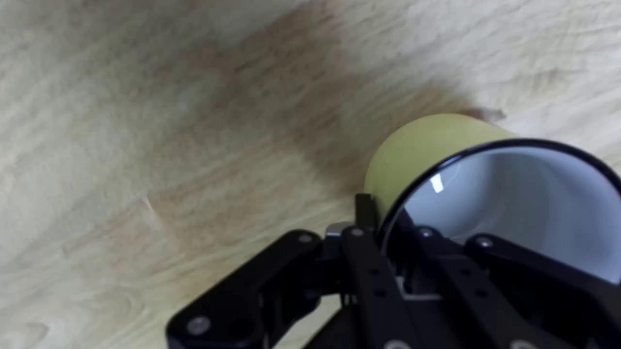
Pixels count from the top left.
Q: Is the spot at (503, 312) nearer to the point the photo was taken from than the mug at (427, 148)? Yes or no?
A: yes
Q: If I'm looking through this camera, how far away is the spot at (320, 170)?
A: 8.6 inches
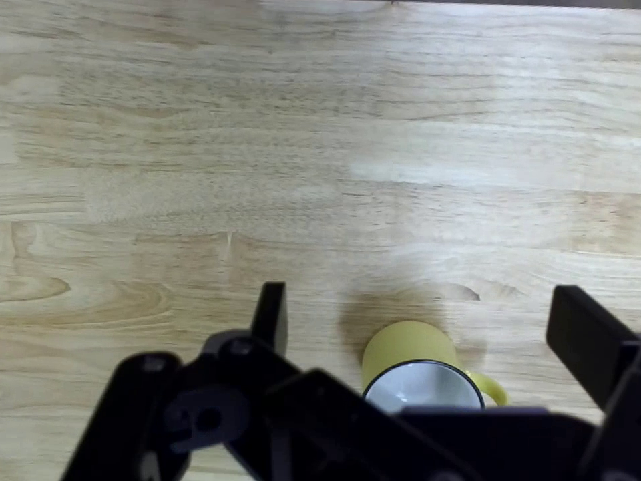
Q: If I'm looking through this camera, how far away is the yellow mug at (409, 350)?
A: 14.7 inches
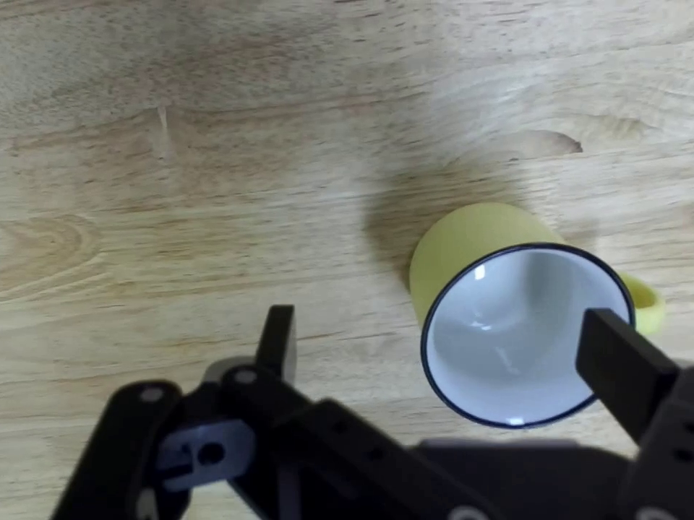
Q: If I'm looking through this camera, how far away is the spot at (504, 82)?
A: 11.0 inches
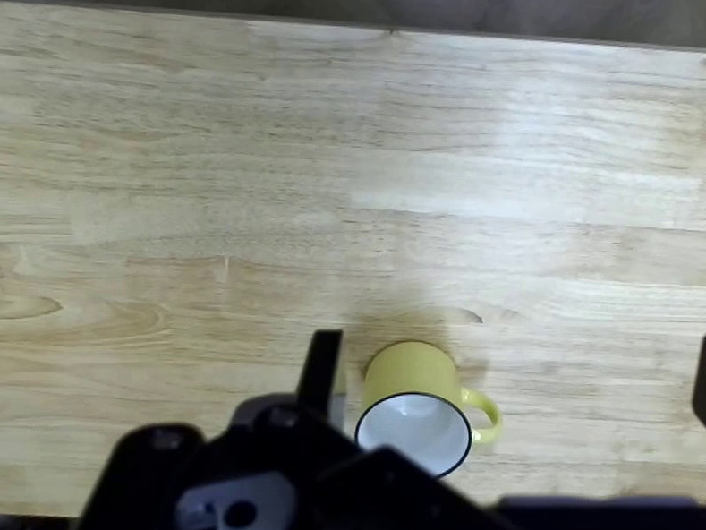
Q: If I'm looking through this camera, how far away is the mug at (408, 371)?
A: 21.3 inches
